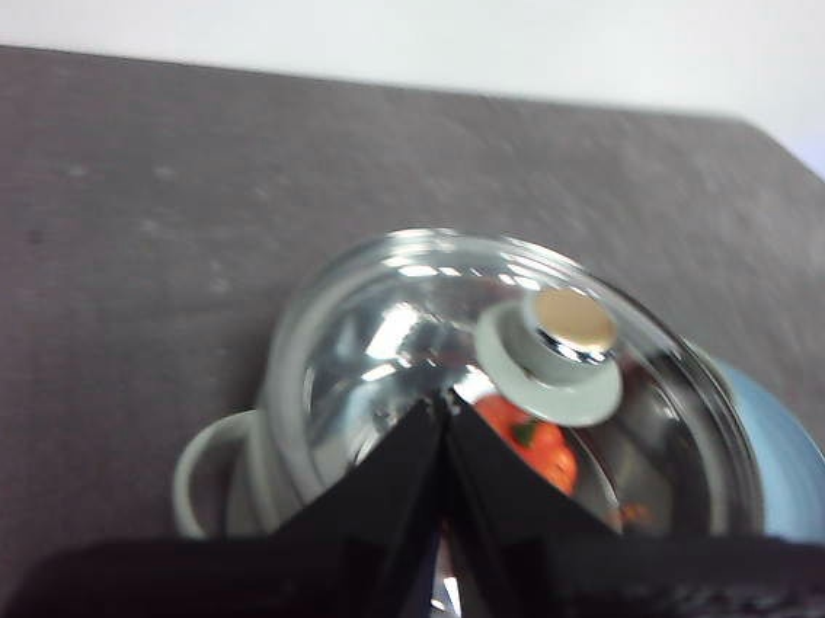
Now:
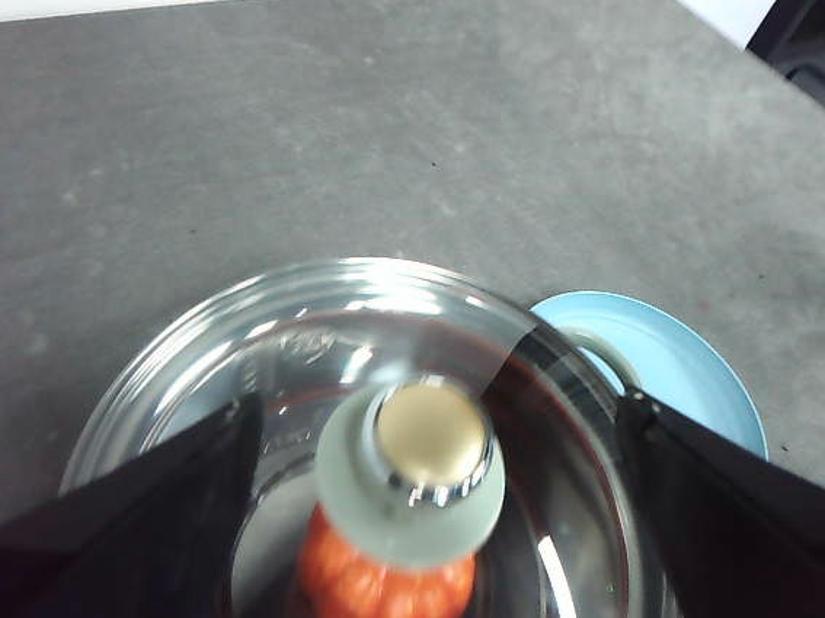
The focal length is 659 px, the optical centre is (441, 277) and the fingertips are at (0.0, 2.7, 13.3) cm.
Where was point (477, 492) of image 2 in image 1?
[599, 380]
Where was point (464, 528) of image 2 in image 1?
[586, 401]
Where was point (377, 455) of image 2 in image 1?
[534, 323]
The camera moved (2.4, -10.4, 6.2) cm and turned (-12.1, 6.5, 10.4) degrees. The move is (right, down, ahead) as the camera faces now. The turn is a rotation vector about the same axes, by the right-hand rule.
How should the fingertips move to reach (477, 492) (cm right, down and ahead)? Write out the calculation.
Same point in image 1: (599, 380)
Lens distortion: small
Without the rotation = (599, 380) rotated by (12.1, -6.5, -10.4) degrees = (524, 217)
Disparity in y = 217 − 492 = -275 px
Pixels from centre = 217 − 277 = -60 px
Depth = (focal length × move down − pixels from centre × move ahead) / disparity = (659 × (-10.4) − (-60) × 6.2) / (-275) = (-6853.6 − (-372)) / (-275) = -6481.6 / (-275) = 23.6 cm
Right of the camera = (x − centre x) × depth / focal length = (477 − 441) × 23.6 / 659 = 1.3 cm
Down from the camera = (y − centre y) × depth / focal length = (492 − 277) × 23.6 / 659 = 7.7 cm
From the fingertips = (right, down, depth) − fingertips = (1.3, 7.7, 23.6) − (0.0, 2.7, 13.3) = (1.3, 5.0, 10.3) cm
Between the fingers? no
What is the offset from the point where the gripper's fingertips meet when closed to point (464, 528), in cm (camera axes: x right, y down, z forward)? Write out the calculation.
Same point in image 1: (586, 401)
Lens distortion: small
Without the rotation = (586, 401) rotated by (12.1, -6.5, -10.4) degrees = (515, 239)
Disparity in y = 239 − 528 = -289 px
Pixels from centre = 239 − 277 = -38 px
Depth = (focal length × move down − pixels from centre × move ahead) / disparity = (659 × (-10.4) − (-38) × 6.2) / (-289) = (-6853.6 − (-235.6)) / (-289) = -6618 / (-289) = 22.9 cm
Right of the camera = (x − centre x) × depth / focal length = (464 − 441) × 22.9 / 659 = 0.8 cm
Down from the camera = (y − centre y) × depth / focal length = (528 − 277) × 22.9 / 659 = 8.7 cm
From the fingertips = (right, down, depth) − fingertips = (0.8, 8.7, 22.9) − (0.0, 2.7, 13.3) = (0.8, 6.0, 9.6) cm
Between the fingers? no
